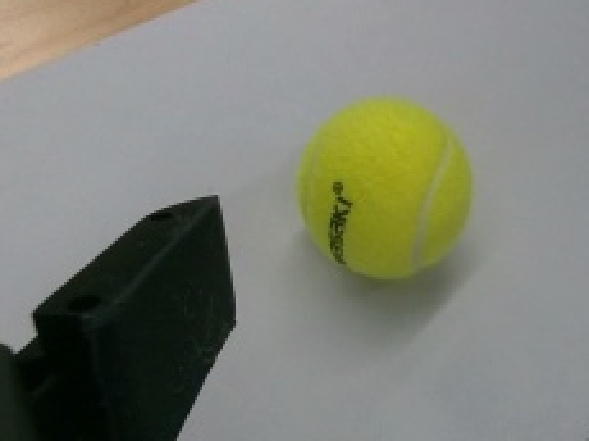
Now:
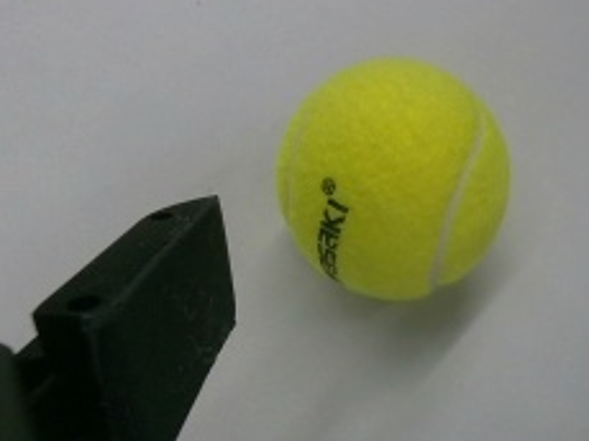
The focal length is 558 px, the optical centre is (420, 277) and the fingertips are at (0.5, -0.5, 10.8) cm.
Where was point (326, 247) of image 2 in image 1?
[335, 233]
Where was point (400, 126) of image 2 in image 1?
[389, 144]
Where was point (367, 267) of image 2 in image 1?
[365, 248]
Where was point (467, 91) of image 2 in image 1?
[438, 120]
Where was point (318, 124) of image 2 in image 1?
[329, 144]
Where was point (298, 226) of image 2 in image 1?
[314, 220]
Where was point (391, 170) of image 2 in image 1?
[383, 175]
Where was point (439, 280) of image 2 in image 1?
[420, 261]
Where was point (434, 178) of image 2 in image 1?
[413, 180]
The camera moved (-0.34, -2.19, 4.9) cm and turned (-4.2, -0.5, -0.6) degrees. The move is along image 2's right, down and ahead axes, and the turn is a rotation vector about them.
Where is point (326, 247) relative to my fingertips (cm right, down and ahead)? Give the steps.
In image 1: (335, 233)
Lens distortion: small
Corrected for the turn = (335, 233) rotated by (4.2, 0.5, 0.6) degrees = (340, 191)
Parallax in y = 191 - 247 = -56 px
Pixels from centre = 191 - 277 = -86 px
Depth = (focal length * move down - pixels from centre * move ahead) / parallax = (558 * (-2.19) - (-86) * 4.9) / (-56) = (-1222.02 - (-421.4)) / (-56) = -800.62 / (-56) = 14.3 cm
Right of the camera = (x - centre x) * depth / focal length = (326 - 420) * 14.3 / 558 = -2.4 cm
Down from the camera = (y - centre y) * depth / focal length = (247 - 277) * 14.3 / 558 = -0.8 cm
Offset = (right, down, depth) - fingertips = (-2.4, -0.8, 14.3) - (0.5, -0.5, 10.8) = (-2.9, -0.3, 3.5) cm
If I closed now, would that point be between the fingertips? no
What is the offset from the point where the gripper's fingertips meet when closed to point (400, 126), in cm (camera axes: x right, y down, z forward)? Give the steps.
In image 1: (389, 144)
Lens distortion: small
Corrected for the turn = (389, 144) rotated by (4.2, 0.5, 0.6) degrees = (395, 100)
Parallax in y = 100 - 126 = -26 px
Pixels from centre = 100 - 277 = -177 px
Depth = (focal length * move down - pixels from centre * move ahead) / parallax = (558 * (-2.19) - (-177) * 4.9) / (-26) = (-1222.02 - (-867.3)) / (-26) = -354.72 / (-26) = 13.6 cm
Right of the camera = (x - centre x) * depth / focal length = (400 - 420) * 13.6 / 558 = -0.5 cm
Down from the camera = (y - centre y) * depth / focal length = (126 - 277) * 13.6 / 558 = -3.7 cm
Offset = (right, down, depth) - fingertips = (-0.5, -3.7, 13.6) - (0.5, -0.5, 10.8) = (-1.0, -3.2, 2.8) cm
If I closed now, would that point be between the fingertips? no
